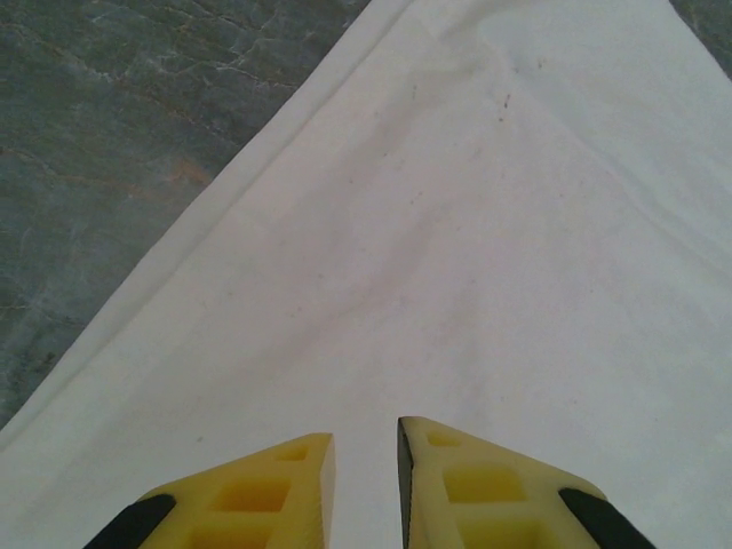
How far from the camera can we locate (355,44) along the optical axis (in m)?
0.23

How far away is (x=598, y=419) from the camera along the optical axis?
0.26m

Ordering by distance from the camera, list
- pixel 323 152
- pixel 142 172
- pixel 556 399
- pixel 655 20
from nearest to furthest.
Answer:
pixel 142 172
pixel 323 152
pixel 556 399
pixel 655 20

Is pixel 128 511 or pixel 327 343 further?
pixel 327 343

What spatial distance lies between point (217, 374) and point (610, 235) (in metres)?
0.24

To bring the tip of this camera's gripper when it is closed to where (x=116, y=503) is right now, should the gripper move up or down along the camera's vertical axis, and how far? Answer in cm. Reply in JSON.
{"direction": "down", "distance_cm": 5.4}

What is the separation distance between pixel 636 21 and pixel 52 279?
0.39m

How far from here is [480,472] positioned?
7.1cm

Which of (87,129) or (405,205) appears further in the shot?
(405,205)

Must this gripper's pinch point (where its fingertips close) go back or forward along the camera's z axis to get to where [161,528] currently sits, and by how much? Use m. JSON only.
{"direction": "back", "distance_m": 0.036}

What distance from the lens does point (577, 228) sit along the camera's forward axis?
0.27 meters

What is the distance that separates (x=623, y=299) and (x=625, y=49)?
17.2cm

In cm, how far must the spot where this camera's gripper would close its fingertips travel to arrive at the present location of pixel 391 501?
13.9

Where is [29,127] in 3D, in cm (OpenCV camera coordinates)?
(-13.2, -5.9, 17.8)

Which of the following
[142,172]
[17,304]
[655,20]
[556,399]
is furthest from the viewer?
[655,20]

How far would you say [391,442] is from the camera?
0.21m

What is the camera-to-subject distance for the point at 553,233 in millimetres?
264

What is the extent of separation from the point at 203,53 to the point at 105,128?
56 mm

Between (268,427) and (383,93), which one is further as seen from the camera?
(383,93)

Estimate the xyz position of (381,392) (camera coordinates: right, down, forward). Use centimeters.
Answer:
(1.0, 5.6, 21.6)

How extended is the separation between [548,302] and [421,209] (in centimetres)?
9.3

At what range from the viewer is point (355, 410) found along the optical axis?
211mm

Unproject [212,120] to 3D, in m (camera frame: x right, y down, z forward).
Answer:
(-0.067, -0.070, 0.203)

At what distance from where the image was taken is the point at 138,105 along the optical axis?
19.3cm

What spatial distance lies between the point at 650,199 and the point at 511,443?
7.41 inches

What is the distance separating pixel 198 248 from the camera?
0.20m

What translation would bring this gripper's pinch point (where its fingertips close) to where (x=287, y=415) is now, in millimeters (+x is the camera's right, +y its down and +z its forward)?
(-34, 28, 106)
